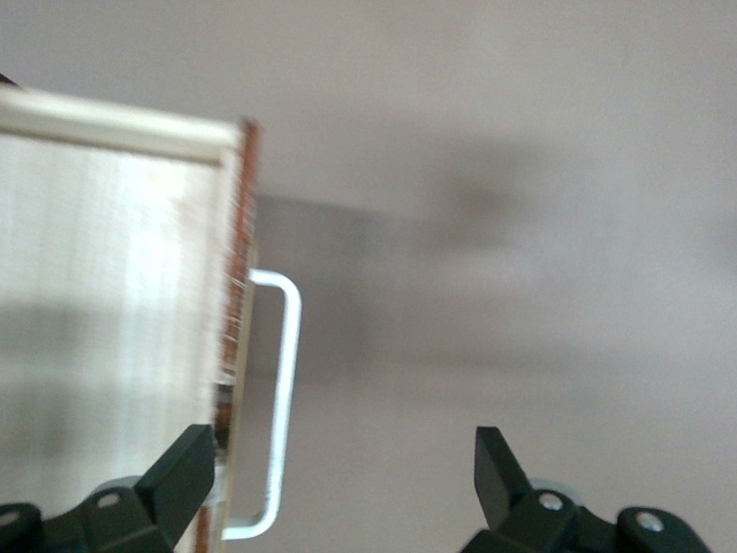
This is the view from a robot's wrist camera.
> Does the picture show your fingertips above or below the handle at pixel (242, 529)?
The fingertips appear above the handle at pixel (242, 529) in the picture.
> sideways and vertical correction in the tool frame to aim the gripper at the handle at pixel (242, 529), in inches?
The gripper should go 2.7 in left and 3.8 in down.
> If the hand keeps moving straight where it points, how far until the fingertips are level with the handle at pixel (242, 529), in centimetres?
9.7 cm.
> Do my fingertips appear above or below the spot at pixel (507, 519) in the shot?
The fingertips appear above the spot at pixel (507, 519) in the shot.
